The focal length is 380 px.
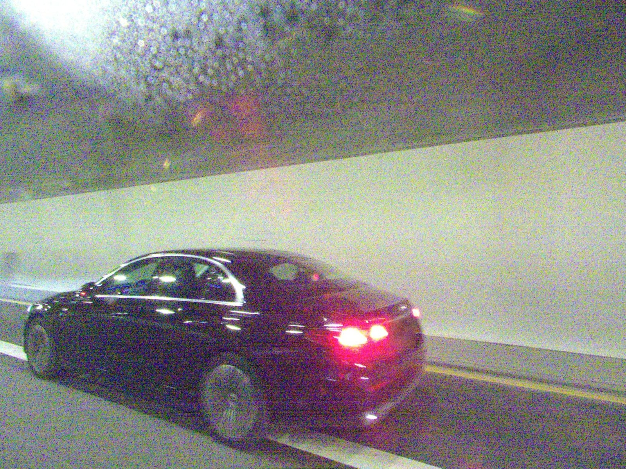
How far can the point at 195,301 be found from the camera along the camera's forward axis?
321 cm

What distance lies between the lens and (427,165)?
6416mm

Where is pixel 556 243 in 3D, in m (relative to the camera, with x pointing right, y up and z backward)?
(3.51, -0.13, -5.65)

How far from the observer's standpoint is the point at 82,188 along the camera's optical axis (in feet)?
37.5

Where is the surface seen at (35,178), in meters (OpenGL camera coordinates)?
(-9.20, 1.77, -12.50)

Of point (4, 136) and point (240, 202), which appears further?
point (4, 136)

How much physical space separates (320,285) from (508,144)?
14.8 ft

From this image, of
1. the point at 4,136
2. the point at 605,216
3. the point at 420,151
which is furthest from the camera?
the point at 4,136

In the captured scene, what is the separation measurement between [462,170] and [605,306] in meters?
2.64

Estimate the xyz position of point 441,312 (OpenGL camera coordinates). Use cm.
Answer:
(208, -122, -625)

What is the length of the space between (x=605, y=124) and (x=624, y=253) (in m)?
1.68

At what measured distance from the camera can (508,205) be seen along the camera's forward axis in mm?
5948

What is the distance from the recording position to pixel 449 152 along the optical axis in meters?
6.21

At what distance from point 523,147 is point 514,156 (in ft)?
0.51

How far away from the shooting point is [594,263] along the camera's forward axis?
5410mm

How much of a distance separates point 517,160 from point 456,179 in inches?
34.6

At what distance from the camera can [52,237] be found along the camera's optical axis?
42.3ft

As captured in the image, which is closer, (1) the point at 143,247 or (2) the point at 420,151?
(2) the point at 420,151

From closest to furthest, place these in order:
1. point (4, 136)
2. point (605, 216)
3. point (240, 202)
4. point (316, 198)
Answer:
1. point (605, 216)
2. point (316, 198)
3. point (240, 202)
4. point (4, 136)

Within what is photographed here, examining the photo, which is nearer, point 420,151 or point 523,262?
point 523,262

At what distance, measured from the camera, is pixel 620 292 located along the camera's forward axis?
17.0 feet

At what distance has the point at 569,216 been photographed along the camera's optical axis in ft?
18.3

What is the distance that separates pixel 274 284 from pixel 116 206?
31.9ft
